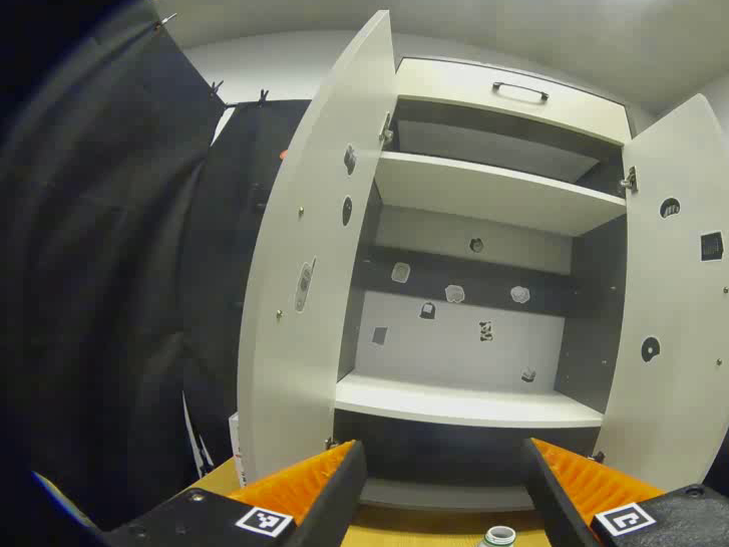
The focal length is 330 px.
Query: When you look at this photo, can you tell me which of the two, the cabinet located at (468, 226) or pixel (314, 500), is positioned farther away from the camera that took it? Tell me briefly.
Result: The farther one is the cabinet located at (468, 226).
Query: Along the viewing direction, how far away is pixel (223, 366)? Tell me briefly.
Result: Roughly 94.4 cm from the viewpoint.
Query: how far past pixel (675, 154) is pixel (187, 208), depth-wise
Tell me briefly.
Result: Pixel (187, 208) is farther by 68.8 cm.
